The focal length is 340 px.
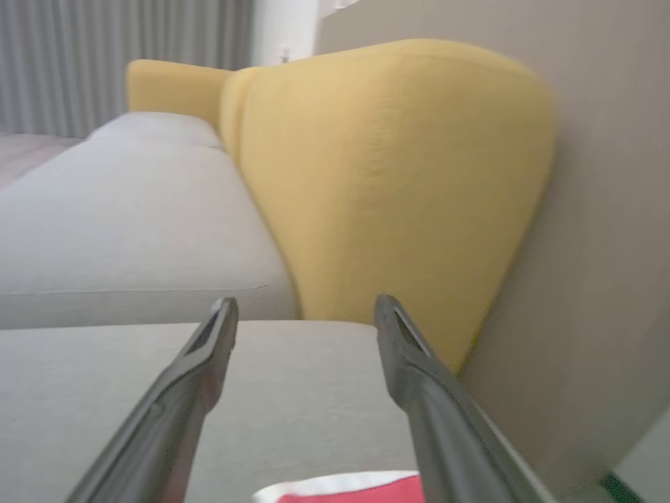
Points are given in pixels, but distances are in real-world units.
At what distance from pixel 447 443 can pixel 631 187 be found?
1.662 feet

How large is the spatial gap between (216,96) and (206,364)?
2.663m

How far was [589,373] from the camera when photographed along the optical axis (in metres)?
0.472

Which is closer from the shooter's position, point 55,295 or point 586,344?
point 55,295

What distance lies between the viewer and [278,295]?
52.0 cm

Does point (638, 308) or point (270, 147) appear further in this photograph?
point (270, 147)

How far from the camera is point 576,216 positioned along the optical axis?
1.617 feet

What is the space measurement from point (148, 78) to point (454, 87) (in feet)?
8.182

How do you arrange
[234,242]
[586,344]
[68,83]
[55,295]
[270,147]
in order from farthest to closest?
[68,83]
[270,147]
[234,242]
[586,344]
[55,295]

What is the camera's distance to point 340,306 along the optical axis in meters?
0.495

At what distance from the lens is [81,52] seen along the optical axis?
8.853ft

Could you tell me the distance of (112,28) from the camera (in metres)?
2.727

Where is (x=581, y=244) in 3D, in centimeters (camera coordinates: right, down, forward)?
(32.6, -0.8, 48.6)

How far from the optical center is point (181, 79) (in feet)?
7.528

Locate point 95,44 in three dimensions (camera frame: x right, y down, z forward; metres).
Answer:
(-1.959, -1.705, 2.715)

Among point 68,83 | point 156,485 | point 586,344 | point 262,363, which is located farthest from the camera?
point 68,83

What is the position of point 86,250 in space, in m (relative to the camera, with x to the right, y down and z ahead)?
(-0.347, -0.003, 0.450)

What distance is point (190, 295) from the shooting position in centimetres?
45.1

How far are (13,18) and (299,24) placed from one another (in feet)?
8.186

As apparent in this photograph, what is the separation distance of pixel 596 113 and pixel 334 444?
51.3 centimetres

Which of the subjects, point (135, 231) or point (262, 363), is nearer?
point (262, 363)

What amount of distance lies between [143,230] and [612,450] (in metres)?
0.828

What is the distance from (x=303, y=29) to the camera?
168.8 centimetres
